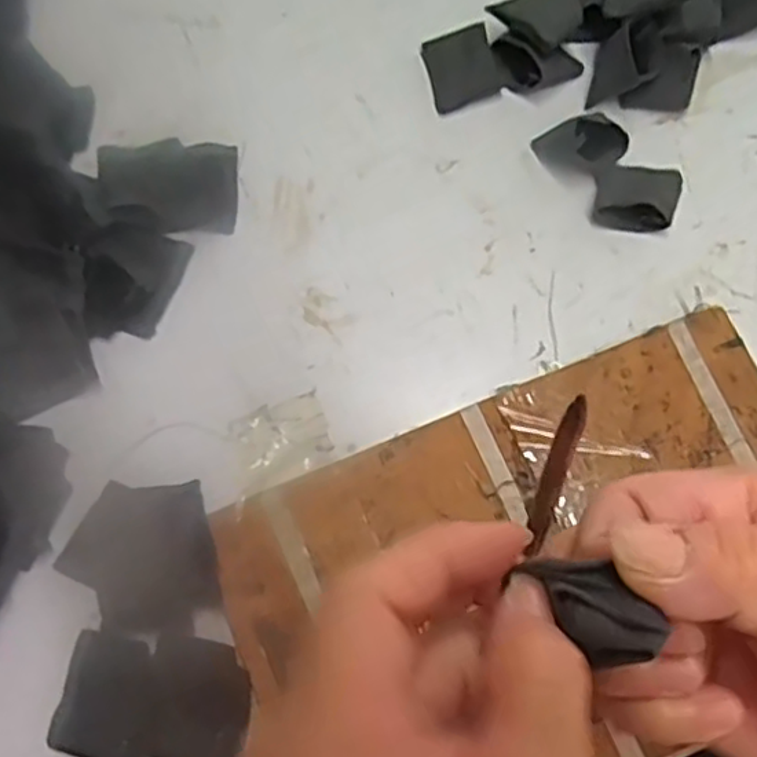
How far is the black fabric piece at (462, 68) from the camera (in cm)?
44.2
